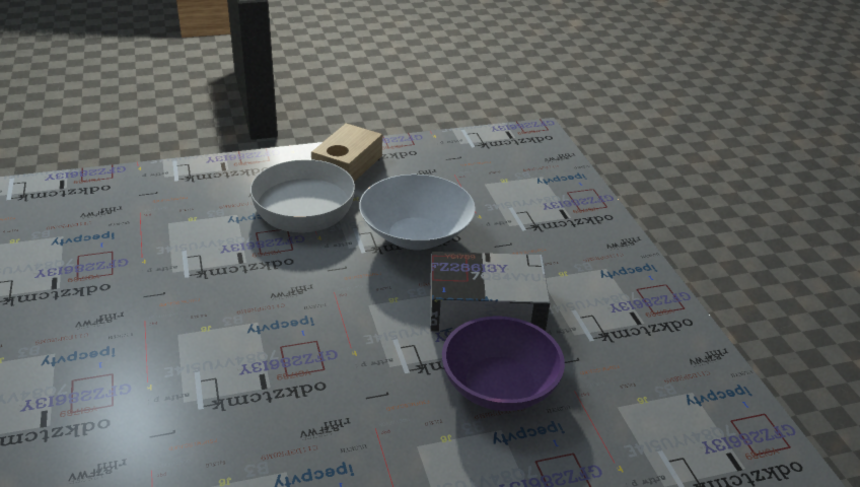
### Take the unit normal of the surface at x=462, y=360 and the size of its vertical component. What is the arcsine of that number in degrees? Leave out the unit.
44

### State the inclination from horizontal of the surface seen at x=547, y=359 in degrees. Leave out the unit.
57

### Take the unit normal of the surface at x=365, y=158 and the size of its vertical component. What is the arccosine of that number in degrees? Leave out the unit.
90

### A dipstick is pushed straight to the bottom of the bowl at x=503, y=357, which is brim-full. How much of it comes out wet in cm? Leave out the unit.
3.3

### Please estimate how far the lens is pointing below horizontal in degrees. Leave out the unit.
37

